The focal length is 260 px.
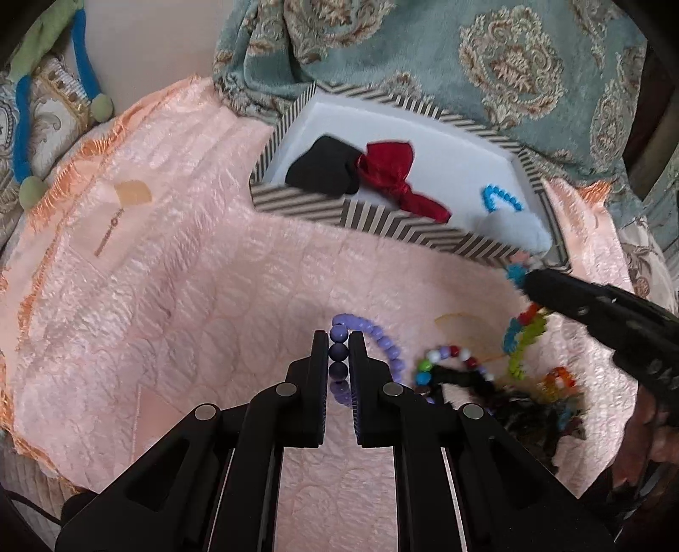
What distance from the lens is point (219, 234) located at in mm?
199

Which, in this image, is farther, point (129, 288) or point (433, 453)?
point (129, 288)

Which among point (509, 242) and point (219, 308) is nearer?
point (219, 308)

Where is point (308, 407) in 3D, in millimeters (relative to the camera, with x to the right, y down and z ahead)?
(-9, 40, 74)

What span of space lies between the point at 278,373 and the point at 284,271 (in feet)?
0.243

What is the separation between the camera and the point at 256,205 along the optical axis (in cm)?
21.1

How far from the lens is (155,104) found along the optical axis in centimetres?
28.6

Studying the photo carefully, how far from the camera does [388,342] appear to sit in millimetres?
172

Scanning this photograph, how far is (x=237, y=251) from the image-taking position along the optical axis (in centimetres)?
19.4

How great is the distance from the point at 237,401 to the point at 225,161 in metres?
0.213

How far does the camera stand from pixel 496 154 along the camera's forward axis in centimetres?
31.9

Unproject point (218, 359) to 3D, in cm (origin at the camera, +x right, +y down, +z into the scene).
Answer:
(-7.6, 5.2, 15.2)

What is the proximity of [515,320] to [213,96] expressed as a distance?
1.510 feet

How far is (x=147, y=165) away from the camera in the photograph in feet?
0.766

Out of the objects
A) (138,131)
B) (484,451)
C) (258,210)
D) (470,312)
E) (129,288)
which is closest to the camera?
(484,451)

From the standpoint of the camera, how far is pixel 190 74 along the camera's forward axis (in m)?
0.338

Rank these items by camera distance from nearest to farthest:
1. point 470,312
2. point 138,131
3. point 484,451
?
point 484,451 → point 470,312 → point 138,131

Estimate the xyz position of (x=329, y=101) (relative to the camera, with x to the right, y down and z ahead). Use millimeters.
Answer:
(-9, -249, 310)

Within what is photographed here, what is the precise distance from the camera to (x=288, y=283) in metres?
0.186

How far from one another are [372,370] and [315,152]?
166 mm

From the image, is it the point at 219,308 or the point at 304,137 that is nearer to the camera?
the point at 219,308

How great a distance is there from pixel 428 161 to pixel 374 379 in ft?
0.913

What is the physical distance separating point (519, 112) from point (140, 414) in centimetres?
59.7
